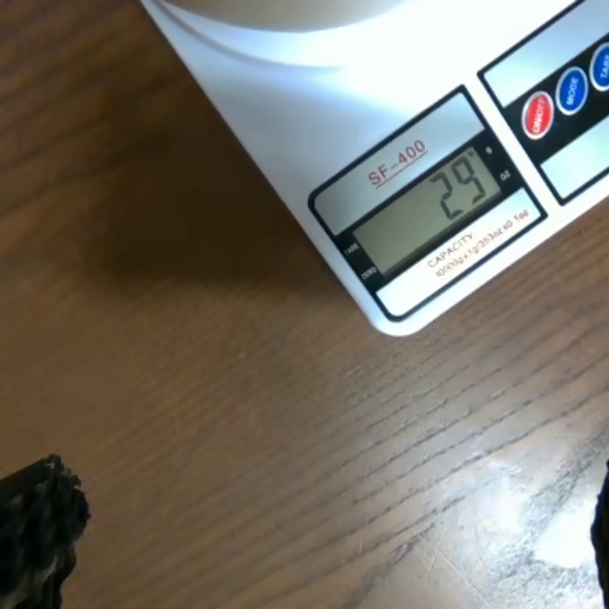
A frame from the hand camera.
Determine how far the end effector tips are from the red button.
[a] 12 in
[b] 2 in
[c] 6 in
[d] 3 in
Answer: c
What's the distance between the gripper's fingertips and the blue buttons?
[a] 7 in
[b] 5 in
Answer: a
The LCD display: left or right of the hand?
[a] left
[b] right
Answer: b
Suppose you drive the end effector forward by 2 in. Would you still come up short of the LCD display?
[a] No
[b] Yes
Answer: b
